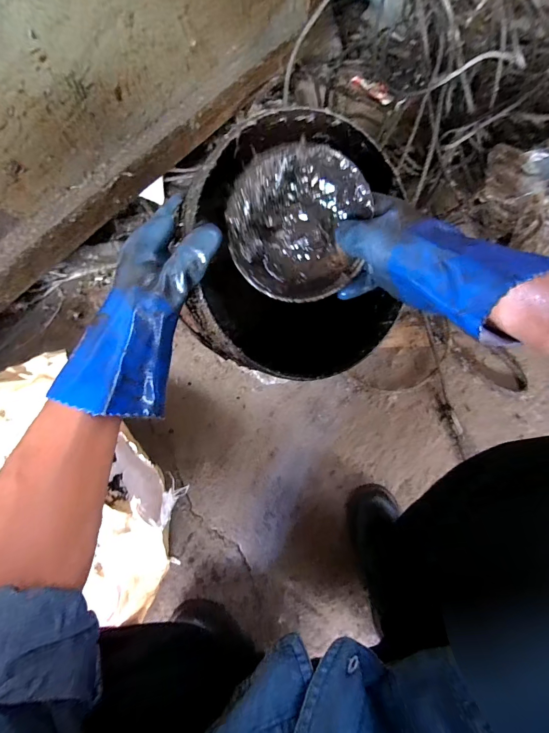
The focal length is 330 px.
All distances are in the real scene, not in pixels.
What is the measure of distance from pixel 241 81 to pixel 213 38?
9.6 cm

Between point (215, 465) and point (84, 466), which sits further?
point (215, 465)

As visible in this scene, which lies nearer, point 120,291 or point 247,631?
point 120,291

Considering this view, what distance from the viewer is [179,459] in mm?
687

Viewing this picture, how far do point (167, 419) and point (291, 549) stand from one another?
0.36 metres

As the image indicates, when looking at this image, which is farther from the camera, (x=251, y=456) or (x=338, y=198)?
(x=251, y=456)

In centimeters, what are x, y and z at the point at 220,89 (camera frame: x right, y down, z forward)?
(-12.5, -64.3, 77.8)

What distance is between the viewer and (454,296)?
0.25 m

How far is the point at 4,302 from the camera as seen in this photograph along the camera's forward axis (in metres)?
0.67

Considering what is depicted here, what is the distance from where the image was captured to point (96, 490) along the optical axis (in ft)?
0.93

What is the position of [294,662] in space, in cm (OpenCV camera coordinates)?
(1.4, 20.0, 22.6)

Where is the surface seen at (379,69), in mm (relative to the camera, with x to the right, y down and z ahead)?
(337, -950, 1071)

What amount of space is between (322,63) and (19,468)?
4.339 feet

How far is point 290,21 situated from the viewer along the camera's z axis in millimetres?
865

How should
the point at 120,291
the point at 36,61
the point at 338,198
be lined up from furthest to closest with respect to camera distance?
1. the point at 36,61
2. the point at 338,198
3. the point at 120,291

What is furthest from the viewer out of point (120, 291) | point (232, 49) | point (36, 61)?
point (232, 49)

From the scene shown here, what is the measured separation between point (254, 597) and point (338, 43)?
1549 millimetres

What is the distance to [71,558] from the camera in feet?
0.84

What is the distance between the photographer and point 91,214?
70.2 centimetres

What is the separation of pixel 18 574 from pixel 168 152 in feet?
2.74

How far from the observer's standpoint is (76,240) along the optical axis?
2.348 feet

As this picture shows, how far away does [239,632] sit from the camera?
0.60m

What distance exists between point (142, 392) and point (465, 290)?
10.85 inches
